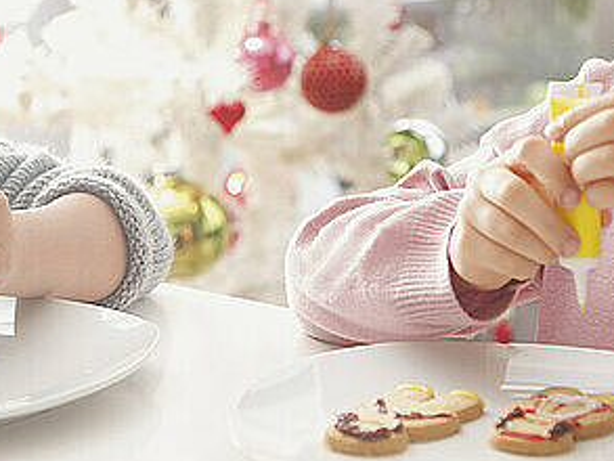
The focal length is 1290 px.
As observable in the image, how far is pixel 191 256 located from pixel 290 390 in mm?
1171

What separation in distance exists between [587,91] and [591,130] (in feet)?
0.12

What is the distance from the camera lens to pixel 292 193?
7.19 feet

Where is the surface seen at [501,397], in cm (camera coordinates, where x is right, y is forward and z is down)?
(11, 74, 9)

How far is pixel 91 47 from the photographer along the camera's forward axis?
202 cm

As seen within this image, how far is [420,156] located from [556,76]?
61 centimetres

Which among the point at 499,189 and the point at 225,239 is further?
the point at 225,239

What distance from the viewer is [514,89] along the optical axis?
2621 mm

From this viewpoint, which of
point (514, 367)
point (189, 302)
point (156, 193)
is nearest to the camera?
point (514, 367)

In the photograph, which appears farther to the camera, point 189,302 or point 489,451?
point 189,302

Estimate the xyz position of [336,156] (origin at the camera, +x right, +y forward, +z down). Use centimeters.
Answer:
(5, 215, -12)

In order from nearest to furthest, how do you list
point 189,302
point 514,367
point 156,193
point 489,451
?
point 489,451 → point 514,367 → point 189,302 → point 156,193

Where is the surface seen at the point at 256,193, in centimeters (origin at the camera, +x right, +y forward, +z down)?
(-8, 215, -6)

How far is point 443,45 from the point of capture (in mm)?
2618

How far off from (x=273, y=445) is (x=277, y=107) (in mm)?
1524

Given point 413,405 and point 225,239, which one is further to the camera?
point 225,239

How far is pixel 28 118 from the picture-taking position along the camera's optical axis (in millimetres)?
2017

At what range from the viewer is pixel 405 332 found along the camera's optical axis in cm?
86

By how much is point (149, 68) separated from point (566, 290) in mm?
1152

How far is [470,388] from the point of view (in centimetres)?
75

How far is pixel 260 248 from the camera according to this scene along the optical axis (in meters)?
2.13

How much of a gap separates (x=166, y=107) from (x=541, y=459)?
1471 mm

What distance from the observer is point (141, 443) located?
683 millimetres
